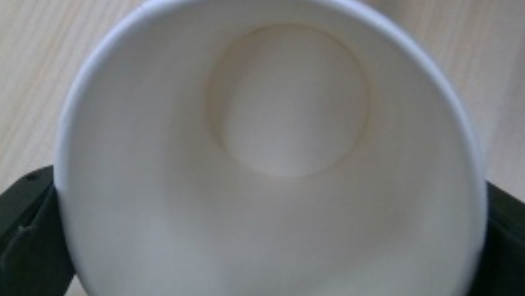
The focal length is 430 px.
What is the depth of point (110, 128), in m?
0.09
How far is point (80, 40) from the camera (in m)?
0.21
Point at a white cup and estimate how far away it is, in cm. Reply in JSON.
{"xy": [247, 251], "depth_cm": 11.7}
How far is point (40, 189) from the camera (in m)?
0.08
